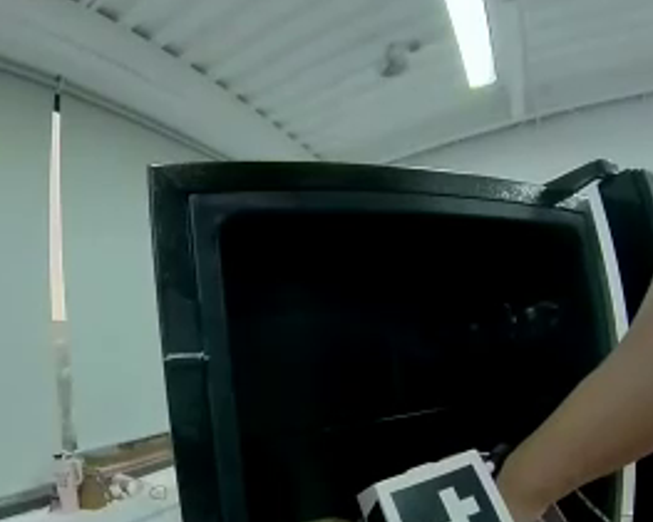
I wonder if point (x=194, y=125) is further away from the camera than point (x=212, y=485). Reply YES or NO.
YES.
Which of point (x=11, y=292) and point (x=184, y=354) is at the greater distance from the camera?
Point (x=11, y=292).
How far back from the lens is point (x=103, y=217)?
Approximately 5.7 ft.
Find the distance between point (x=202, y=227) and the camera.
Approximately 0.6 ft.
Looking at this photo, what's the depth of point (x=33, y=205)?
Approximately 4.6 ft.
